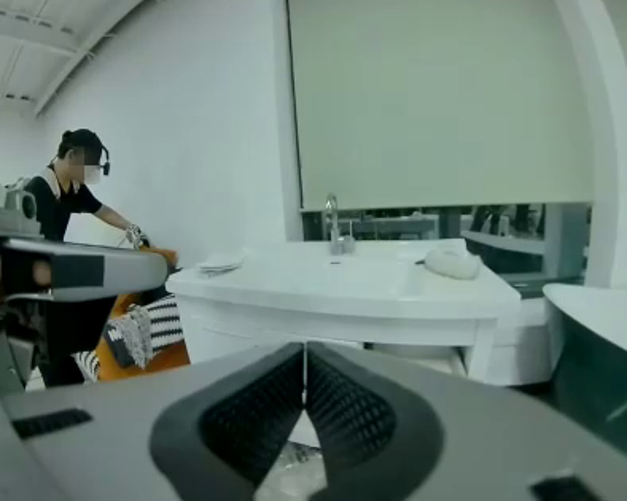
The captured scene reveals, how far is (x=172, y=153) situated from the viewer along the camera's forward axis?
1.09m

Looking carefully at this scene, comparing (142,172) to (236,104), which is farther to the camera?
(142,172)

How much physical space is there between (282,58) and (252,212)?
721 mm

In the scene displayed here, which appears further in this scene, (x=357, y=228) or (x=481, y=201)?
(x=357, y=228)

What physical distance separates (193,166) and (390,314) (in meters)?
1.10

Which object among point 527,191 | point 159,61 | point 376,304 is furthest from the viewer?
point 159,61

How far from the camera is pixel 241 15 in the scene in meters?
0.78

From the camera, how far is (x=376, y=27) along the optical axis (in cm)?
77.8

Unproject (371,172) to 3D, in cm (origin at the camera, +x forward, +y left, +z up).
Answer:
(98.0, -25.1, 33.2)

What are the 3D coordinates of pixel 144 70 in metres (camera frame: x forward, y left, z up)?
(1.021, 1.021, 1.065)

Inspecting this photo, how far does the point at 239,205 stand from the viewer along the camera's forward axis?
1.03m

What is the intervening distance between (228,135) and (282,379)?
3.608 feet

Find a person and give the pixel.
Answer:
(73,193)

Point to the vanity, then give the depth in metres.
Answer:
(354,287), 0.598 metres

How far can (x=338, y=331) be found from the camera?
1.681 ft

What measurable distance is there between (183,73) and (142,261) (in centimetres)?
134.6

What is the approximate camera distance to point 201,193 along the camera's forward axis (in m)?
1.09

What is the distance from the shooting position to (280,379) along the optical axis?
0.292 feet

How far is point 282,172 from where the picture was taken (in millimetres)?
945
